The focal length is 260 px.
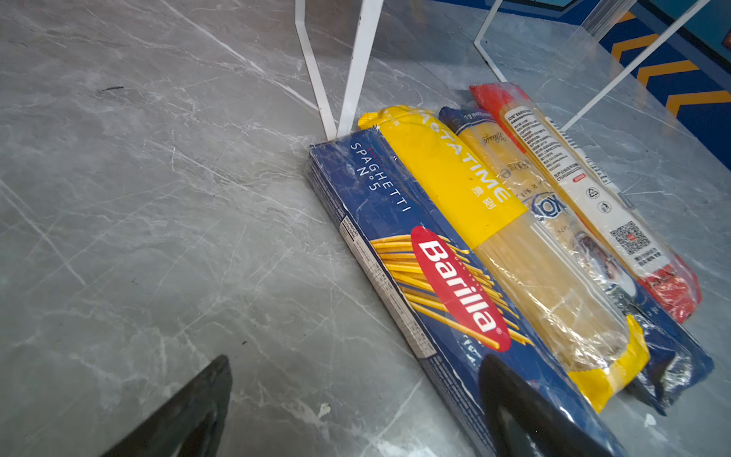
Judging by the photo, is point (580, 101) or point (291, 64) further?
point (580, 101)

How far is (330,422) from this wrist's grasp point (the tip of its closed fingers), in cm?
8.0

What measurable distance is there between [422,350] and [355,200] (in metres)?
0.103

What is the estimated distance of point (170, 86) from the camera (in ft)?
0.771

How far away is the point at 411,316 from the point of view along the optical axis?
0.162 m

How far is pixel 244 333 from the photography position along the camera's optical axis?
159mm

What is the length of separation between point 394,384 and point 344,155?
0.156 meters

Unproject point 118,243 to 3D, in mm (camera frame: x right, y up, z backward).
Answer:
(-156, -11, -166)

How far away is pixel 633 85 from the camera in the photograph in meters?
0.497

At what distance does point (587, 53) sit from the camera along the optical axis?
522 millimetres

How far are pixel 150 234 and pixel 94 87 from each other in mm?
147

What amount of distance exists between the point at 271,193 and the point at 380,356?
0.465 ft

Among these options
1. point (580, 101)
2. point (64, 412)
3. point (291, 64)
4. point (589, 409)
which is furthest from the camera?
point (580, 101)

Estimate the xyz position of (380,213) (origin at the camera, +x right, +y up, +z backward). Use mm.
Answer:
(15, 8, -183)

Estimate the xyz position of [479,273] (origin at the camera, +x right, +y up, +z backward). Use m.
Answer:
(0.083, -0.031, -0.176)

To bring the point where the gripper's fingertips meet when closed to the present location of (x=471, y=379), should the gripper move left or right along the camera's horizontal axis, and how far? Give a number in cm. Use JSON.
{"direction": "right", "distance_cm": 6.4}

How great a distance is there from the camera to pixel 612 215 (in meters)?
0.244

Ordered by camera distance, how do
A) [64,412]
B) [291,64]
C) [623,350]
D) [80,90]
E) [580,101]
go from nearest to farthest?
[64,412]
[623,350]
[80,90]
[291,64]
[580,101]

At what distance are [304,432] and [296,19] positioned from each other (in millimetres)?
394

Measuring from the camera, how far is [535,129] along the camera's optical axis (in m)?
0.285

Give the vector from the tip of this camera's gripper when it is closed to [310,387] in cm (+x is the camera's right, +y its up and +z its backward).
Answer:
(-3.0, -4.2, -5.9)

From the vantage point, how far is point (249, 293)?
0.171 m

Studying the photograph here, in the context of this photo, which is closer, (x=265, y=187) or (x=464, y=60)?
(x=265, y=187)

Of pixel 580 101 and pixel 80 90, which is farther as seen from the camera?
pixel 580 101

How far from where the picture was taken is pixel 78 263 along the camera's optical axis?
0.155m

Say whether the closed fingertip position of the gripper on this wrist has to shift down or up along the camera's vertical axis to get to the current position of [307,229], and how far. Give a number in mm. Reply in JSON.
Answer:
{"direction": "up", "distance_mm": 47}

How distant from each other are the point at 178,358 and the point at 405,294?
137 mm
